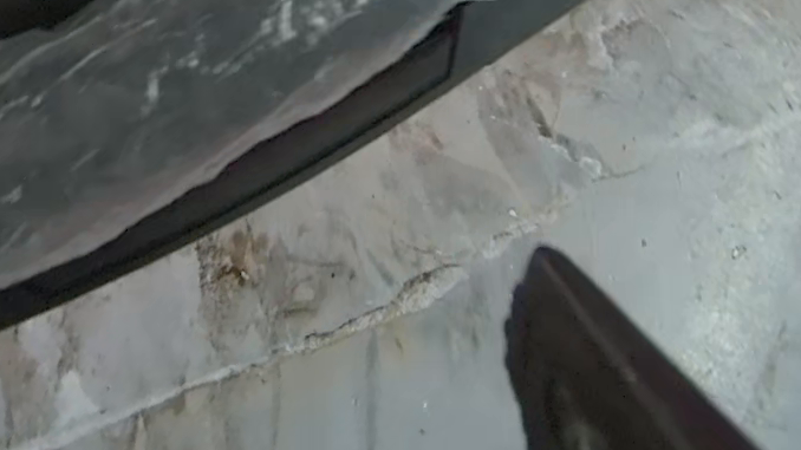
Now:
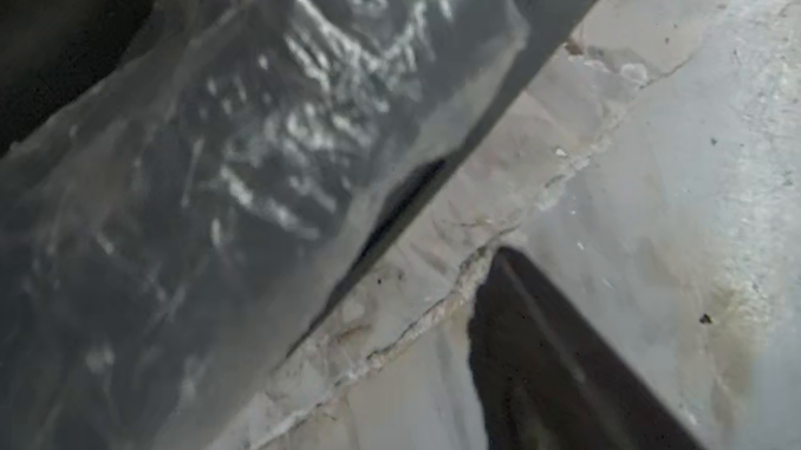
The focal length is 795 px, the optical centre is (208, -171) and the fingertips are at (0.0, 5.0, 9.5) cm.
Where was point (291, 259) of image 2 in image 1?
[407, 22]
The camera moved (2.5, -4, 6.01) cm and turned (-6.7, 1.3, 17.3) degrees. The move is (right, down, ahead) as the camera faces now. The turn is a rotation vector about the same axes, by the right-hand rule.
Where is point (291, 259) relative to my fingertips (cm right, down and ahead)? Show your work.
Same point in image 1: (407, 22)
Lens distortion: small
With the camera's turn undone = (407, 22) rotated by (6.7, -1.3, -17.3) degrees = (419, -137)
Parallax in y = -137 - 259 = -396 px
Pixels from centre = -137 - (-171) = 34 px
Depth = (focal length × move down - pixels from centre × move ahead) / parallax = (795 × (-4) - 34 × 6.01) / (-396) = (-3180 - 204.34) / (-396) = -3384.34 / (-396) = 8.5 cm
Right of the camera ≈ 0.9 cm
Down from the camera ≈ 4.3 cm
Offset = (right, down, depth) - fingertips = (0.9, 4.3, 8.5) - (0.0, 5.0, 9.5) = (0.9, -0.7, -1.0) cm
Would closing now pinch that exact spot? maybe
